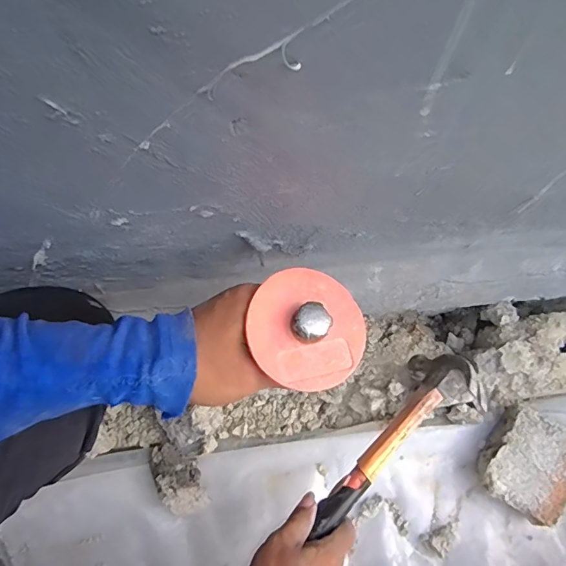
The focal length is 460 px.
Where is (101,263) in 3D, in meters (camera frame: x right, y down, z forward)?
(-0.133, -0.015, 0.336)

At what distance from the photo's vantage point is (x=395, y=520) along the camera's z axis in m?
0.542

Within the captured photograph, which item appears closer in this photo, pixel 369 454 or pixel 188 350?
pixel 188 350

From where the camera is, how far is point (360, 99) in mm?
189

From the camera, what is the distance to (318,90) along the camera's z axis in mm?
180

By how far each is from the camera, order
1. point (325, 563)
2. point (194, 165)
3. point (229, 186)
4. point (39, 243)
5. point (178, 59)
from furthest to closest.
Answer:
1. point (325, 563)
2. point (39, 243)
3. point (229, 186)
4. point (194, 165)
5. point (178, 59)

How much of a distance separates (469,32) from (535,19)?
24 millimetres

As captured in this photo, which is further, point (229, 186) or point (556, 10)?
point (229, 186)

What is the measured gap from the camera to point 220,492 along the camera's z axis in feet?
1.777

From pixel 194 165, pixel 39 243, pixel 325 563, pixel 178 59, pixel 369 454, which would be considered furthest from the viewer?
pixel 369 454

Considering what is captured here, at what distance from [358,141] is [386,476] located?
45.5 centimetres

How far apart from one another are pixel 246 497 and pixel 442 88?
50.0 cm

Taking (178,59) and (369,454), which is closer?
(178,59)

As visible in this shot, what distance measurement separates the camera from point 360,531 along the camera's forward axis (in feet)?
1.765

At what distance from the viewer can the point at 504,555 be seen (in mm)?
527

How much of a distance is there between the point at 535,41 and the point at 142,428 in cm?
55.3

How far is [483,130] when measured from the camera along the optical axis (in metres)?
0.223

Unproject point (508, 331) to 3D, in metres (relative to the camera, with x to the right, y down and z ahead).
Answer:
(0.276, 0.060, 0.557)

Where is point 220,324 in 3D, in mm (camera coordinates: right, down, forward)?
(-37, 25, 273)

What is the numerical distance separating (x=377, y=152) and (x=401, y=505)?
470 mm

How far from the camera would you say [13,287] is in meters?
0.354

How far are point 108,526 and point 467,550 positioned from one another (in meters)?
0.419

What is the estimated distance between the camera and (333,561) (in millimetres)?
382
